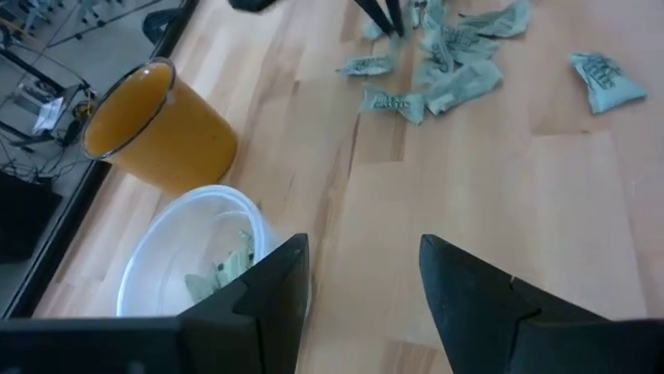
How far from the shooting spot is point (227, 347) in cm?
4.5

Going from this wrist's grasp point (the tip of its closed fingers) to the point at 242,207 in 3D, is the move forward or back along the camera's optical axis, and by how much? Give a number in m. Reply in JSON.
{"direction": "forward", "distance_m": 0.090}

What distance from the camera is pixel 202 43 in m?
0.503

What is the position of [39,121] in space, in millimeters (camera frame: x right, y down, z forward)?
(-2369, -553, 2668)

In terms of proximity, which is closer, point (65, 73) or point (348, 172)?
point (348, 172)

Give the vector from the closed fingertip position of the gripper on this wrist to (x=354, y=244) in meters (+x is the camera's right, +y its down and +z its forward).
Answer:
(0.004, 0.020, 0.135)

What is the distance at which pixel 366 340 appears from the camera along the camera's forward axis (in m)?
0.210

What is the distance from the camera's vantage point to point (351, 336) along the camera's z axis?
0.215 metres

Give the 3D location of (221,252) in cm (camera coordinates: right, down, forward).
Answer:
(-8.2, 4.5, 24.1)

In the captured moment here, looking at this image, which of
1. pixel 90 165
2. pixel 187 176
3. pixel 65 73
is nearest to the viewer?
pixel 187 176

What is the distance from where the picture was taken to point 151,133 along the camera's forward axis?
27.0 centimetres

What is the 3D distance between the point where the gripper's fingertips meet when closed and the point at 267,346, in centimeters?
5.3

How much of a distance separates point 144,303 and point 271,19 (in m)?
0.389

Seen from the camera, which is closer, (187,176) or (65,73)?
(187,176)

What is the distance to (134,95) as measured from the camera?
1.090 feet

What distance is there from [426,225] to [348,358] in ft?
0.326

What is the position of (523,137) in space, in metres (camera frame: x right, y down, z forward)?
(0.128, -0.036, 0.227)

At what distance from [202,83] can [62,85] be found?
3233 millimetres

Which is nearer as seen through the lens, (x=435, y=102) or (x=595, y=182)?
(x=595, y=182)

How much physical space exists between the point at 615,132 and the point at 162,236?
0.961 feet

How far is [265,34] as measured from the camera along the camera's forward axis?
0.437 metres

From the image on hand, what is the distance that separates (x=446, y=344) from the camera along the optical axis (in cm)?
8.7

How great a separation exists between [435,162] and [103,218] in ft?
1.276

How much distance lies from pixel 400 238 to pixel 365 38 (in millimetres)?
222

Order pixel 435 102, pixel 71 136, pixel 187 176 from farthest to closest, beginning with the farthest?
1. pixel 71 136
2. pixel 187 176
3. pixel 435 102

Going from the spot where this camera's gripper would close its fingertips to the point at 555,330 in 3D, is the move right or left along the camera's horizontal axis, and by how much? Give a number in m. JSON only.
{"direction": "right", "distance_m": 0.023}

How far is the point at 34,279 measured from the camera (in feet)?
1.242
